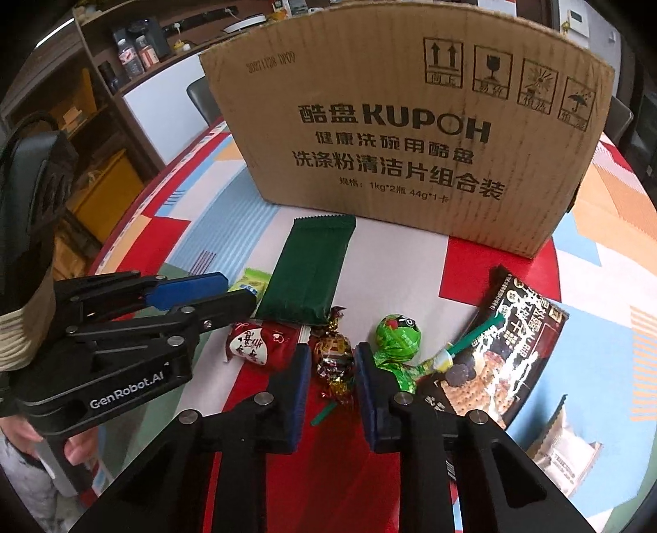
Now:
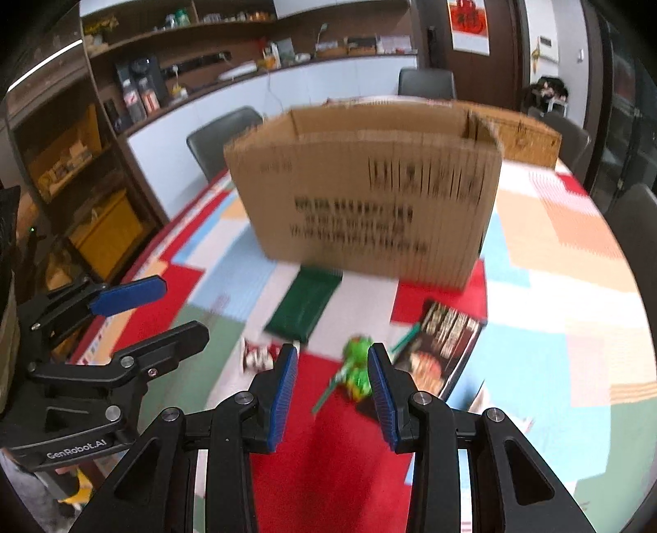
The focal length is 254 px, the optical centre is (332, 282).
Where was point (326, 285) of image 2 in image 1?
[342, 237]
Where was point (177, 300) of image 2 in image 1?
[154, 262]
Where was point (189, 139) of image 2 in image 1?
[189, 88]
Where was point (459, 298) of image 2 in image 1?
[527, 270]
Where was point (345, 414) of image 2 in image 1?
hidden
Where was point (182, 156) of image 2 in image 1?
[185, 109]
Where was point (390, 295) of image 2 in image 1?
[437, 259]
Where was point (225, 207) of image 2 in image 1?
[221, 149]
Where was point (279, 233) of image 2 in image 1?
[279, 164]
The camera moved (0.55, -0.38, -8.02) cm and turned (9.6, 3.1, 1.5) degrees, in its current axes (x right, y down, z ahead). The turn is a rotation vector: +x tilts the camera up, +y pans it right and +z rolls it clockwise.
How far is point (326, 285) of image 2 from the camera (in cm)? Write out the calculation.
Match in image 1: (342, 237)
Lens distortion: small
Without the rotation = (342, 237) rotated by (-9.6, -3.1, -1.5) degrees = (328, 280)
Parallax in y = 280 - 285 = -5 px, too small to triangulate
Depth ≈ 25.5 cm
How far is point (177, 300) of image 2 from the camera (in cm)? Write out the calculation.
Match in image 1: (154, 262)
Lens distortion: too large to triangulate
Depth ≈ 29.0 cm
